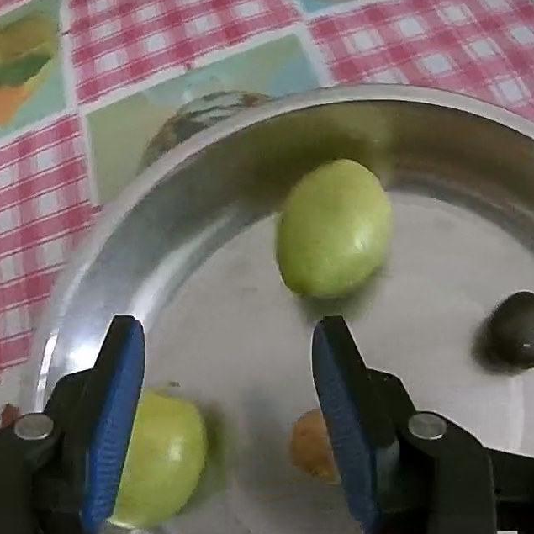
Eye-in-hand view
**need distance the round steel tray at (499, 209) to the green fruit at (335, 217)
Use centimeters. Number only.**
6.8

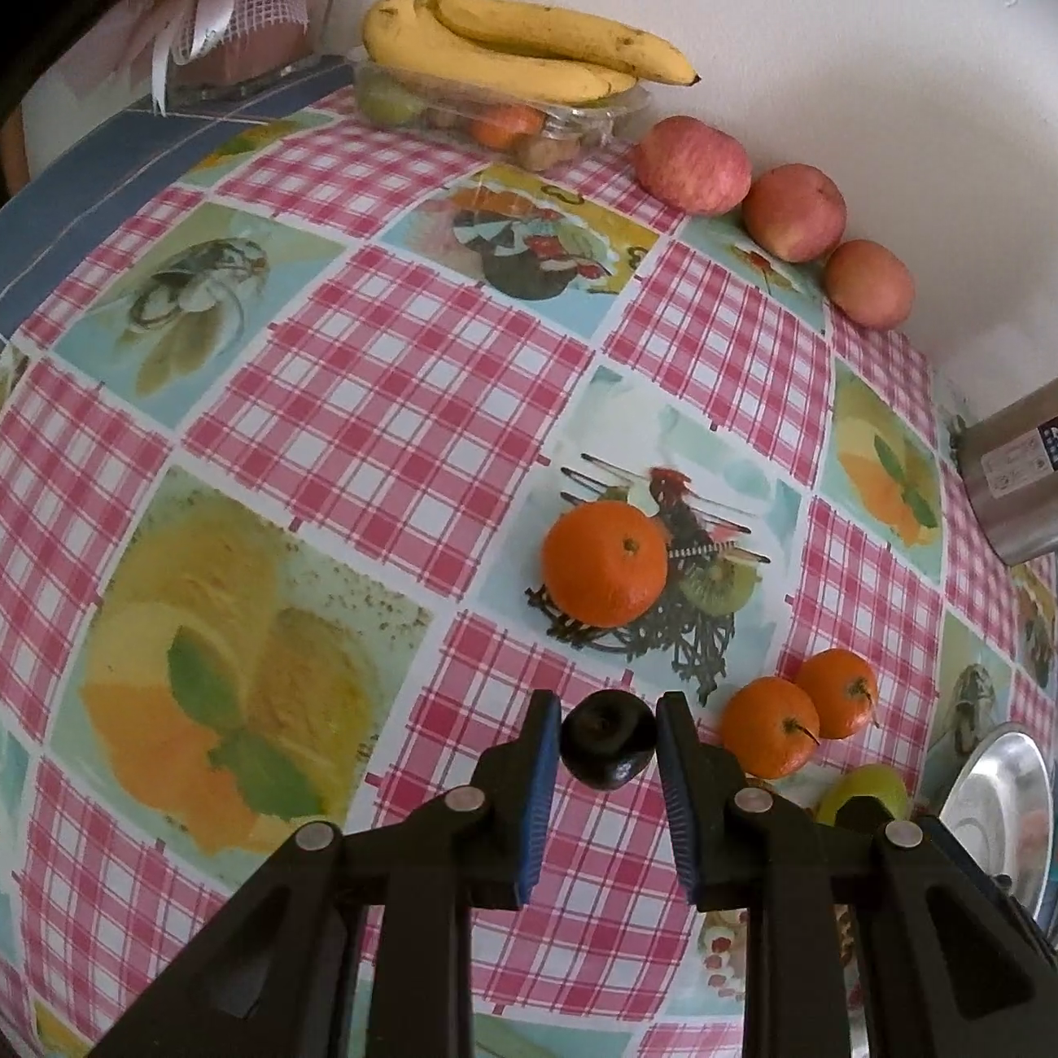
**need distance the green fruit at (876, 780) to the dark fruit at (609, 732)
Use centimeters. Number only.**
13.0

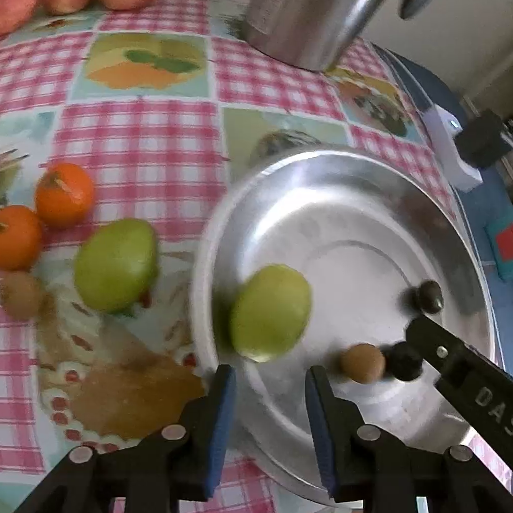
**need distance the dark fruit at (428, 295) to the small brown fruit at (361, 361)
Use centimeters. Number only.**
8.5

